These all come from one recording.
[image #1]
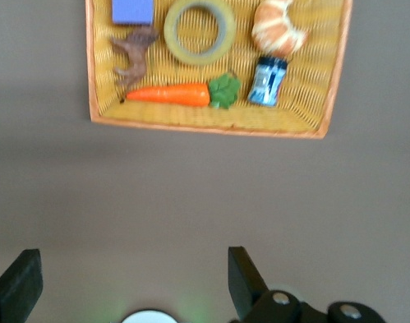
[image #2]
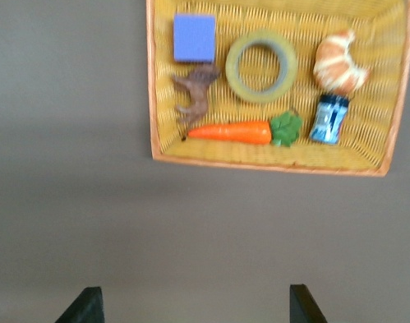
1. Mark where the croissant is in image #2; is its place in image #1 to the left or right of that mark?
left
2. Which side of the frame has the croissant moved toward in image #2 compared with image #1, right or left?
right
